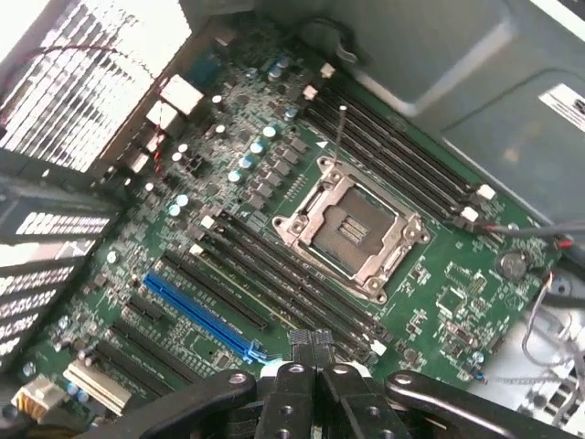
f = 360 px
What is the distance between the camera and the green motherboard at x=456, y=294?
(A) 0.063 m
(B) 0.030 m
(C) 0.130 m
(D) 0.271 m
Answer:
D
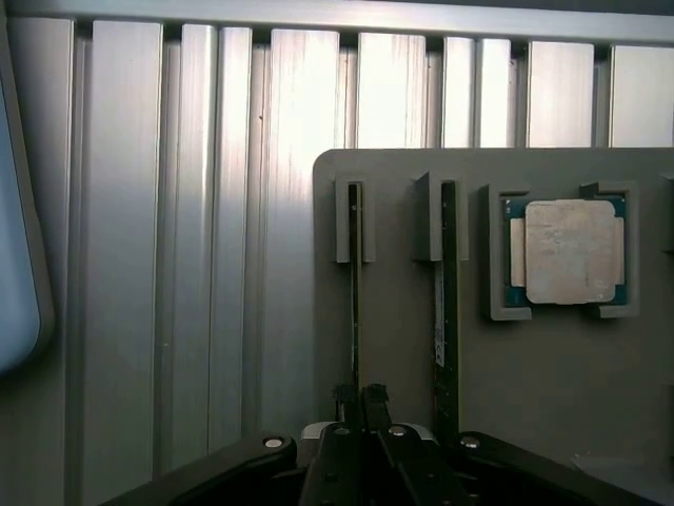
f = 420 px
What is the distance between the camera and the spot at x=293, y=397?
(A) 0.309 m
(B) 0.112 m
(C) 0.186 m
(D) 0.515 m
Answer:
C
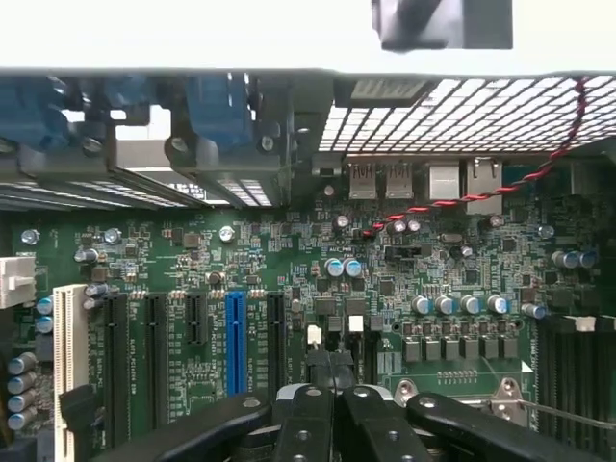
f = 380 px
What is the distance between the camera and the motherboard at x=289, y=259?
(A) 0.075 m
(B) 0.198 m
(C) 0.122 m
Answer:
B
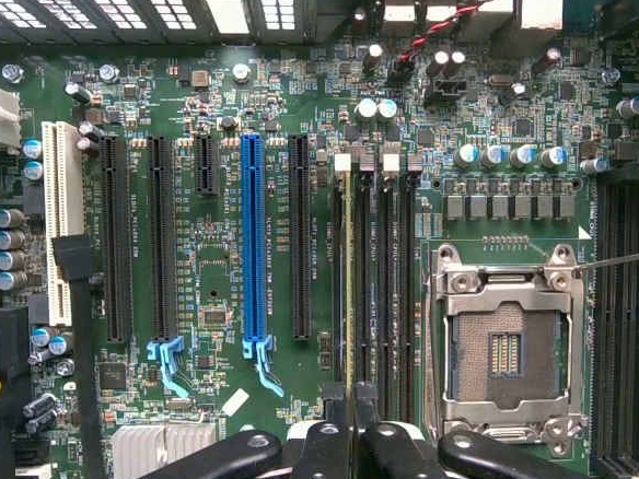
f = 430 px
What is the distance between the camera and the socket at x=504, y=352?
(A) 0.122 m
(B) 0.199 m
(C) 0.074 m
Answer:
B
